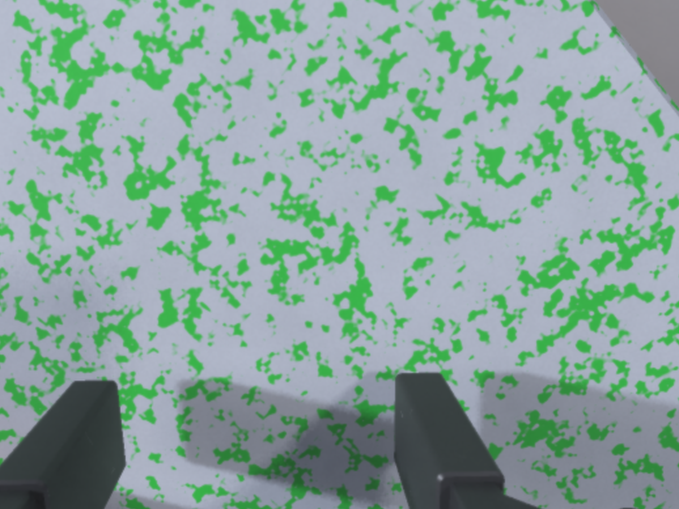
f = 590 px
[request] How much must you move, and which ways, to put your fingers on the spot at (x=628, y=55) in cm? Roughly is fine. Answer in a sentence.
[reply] Shift 8 centimeters to the right, 8 centimeters up and 1 centimeter forward.
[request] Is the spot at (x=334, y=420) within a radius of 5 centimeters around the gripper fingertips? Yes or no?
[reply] Yes
